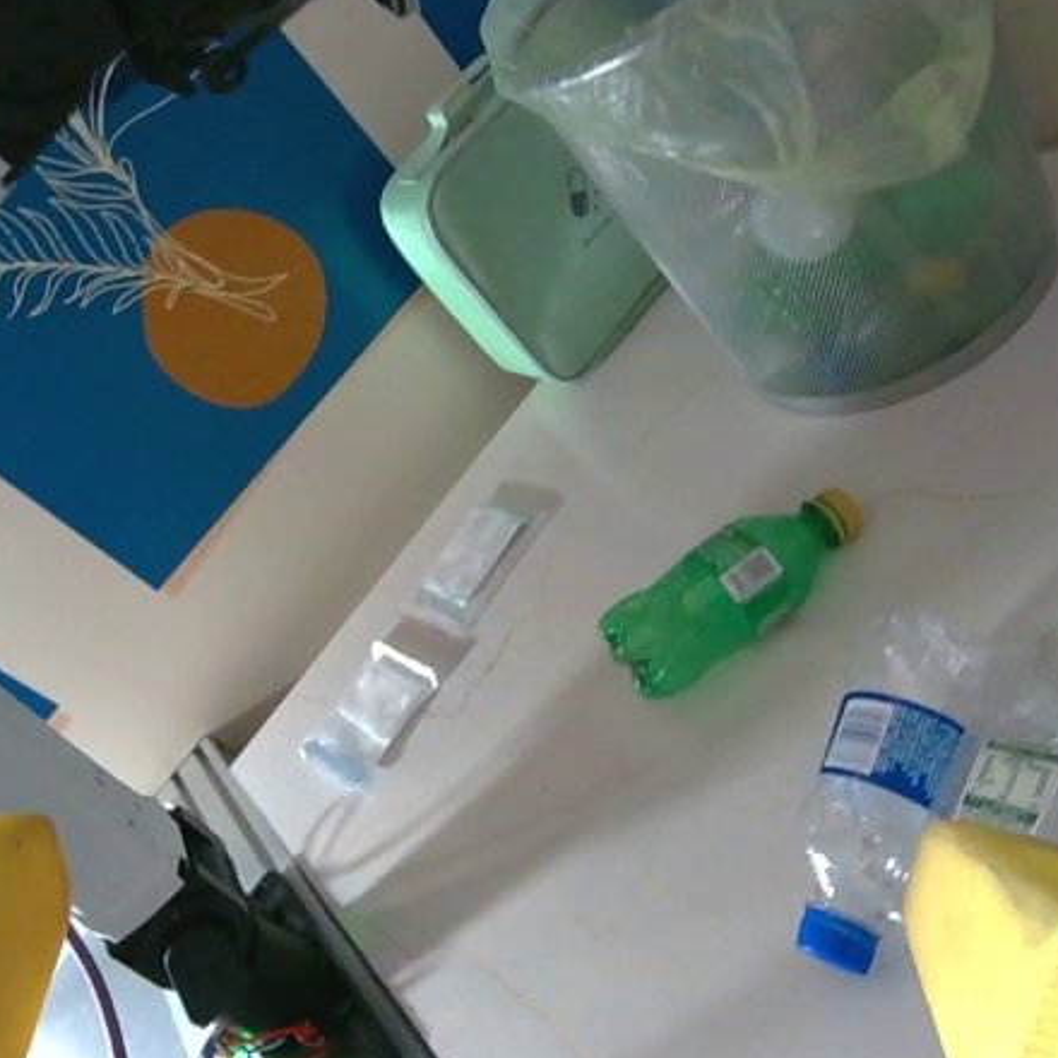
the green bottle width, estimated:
59 mm
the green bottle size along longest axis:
159 mm
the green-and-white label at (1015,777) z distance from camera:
356 mm
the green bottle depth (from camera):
509 mm
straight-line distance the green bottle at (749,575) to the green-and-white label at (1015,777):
178 mm
